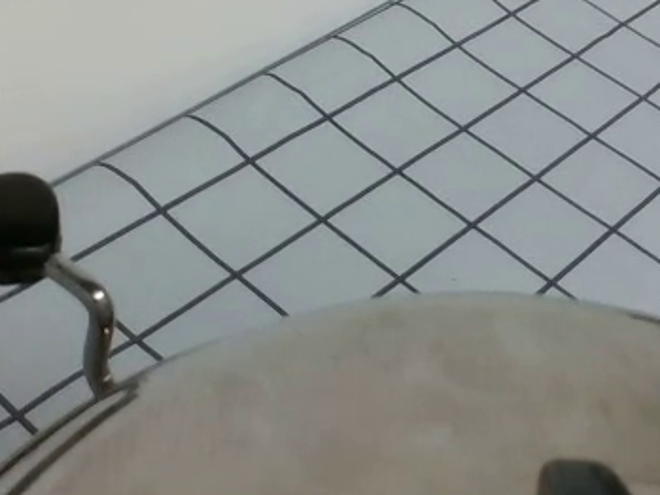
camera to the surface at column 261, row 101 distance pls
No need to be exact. It's 49 centimeters away.
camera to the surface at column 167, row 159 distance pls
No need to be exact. It's 45 centimeters away.
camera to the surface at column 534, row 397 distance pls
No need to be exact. It's 18 centimeters away.
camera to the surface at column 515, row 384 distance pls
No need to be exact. It's 18 centimeters away.
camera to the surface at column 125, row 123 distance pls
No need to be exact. It's 46 centimeters away.
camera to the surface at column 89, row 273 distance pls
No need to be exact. It's 40 centimeters away.
